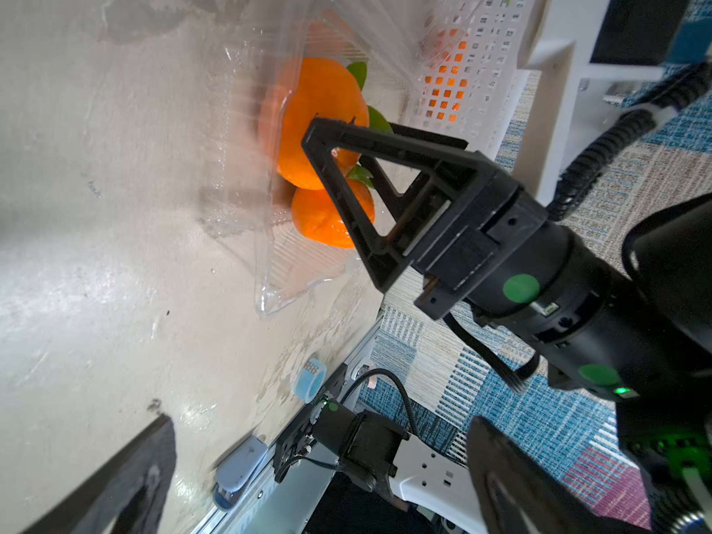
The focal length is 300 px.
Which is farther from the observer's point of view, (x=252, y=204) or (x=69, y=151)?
(x=252, y=204)

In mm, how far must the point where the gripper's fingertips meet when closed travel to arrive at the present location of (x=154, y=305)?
111

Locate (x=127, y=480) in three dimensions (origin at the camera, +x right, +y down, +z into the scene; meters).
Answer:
(-0.053, 0.046, 0.064)

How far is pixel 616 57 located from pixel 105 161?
202mm

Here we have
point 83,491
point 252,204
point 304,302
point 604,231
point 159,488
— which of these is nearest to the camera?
point 83,491

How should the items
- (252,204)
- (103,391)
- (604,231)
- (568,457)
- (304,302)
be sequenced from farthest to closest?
(568,457) → (604,231) → (304,302) → (252,204) → (103,391)

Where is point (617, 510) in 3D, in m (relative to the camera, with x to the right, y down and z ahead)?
(0.491, 0.432, 0.642)

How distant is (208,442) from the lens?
24.1 cm

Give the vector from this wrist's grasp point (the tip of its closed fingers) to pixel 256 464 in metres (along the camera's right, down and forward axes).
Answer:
(-0.088, 0.133, 0.192)

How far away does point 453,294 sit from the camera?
14.7 cm

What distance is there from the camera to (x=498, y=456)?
88 millimetres

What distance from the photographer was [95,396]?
13.4 centimetres

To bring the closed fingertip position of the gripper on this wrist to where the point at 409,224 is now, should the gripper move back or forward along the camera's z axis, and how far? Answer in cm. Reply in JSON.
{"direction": "forward", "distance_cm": 4.9}

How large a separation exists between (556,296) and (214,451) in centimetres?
27.9

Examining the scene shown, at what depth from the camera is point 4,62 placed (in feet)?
0.234

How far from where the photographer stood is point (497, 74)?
29.7cm

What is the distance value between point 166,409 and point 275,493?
357 mm

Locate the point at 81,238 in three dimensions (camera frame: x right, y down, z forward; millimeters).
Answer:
(-107, -10, 104)

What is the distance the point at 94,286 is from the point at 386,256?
131 mm

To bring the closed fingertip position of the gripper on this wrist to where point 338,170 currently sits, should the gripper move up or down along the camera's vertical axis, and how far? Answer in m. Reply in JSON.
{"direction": "up", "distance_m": 0.094}

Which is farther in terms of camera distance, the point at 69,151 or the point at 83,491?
the point at 69,151

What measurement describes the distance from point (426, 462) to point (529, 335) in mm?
315

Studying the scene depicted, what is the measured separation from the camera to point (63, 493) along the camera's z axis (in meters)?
0.137

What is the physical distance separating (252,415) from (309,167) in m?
0.245

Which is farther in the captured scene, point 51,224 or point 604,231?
point 604,231

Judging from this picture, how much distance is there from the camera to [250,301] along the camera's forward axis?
22.1 cm

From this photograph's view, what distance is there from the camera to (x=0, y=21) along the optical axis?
2.68 inches
